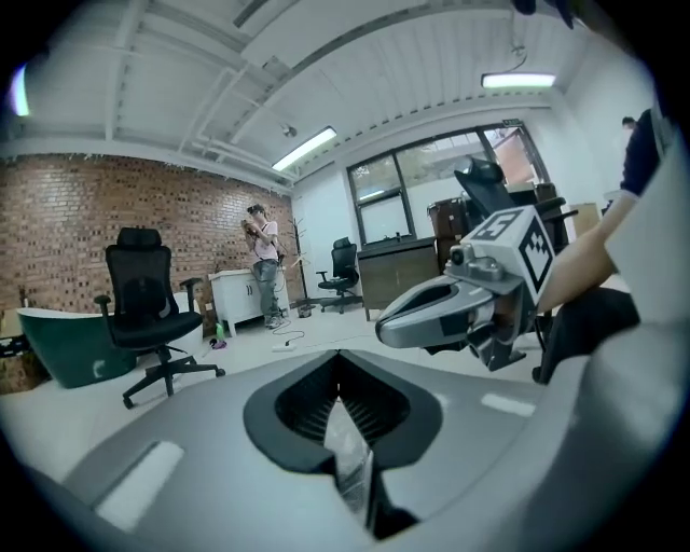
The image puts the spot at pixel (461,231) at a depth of 1.21 meters.
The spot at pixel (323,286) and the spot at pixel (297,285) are 1.10 meters apart.
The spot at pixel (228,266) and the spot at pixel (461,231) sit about 2.90 meters from each other.
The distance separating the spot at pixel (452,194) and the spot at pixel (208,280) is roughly 3.92 meters.
